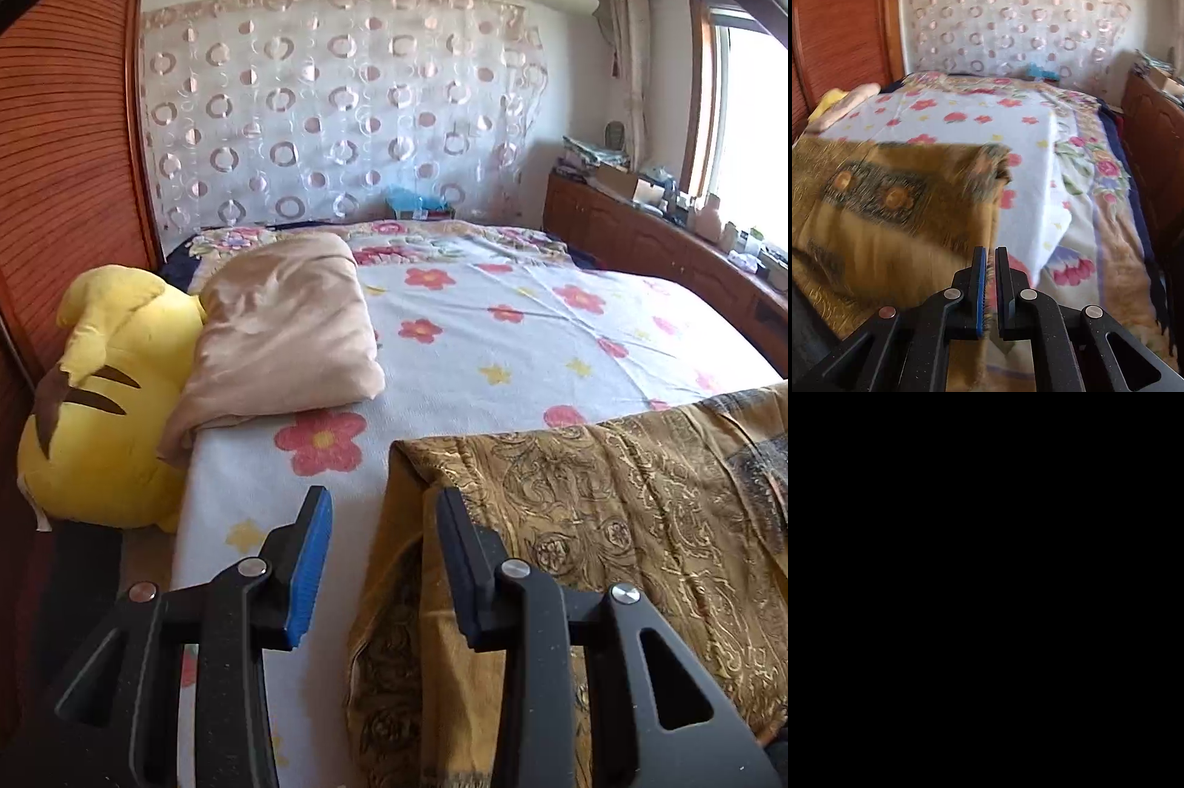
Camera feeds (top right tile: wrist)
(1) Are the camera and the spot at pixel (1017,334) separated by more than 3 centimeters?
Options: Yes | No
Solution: Yes
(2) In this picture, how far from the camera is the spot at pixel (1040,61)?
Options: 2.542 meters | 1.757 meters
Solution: 1.757 meters
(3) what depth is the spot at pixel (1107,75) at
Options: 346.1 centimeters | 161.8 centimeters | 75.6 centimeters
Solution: 161.8 centimeters
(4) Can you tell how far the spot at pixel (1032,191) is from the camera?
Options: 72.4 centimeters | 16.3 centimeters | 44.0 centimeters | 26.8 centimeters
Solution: 26.8 centimeters
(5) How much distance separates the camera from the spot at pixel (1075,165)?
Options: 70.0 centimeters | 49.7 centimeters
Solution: 70.0 centimeters
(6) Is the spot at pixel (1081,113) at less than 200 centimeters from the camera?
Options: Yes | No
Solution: Yes
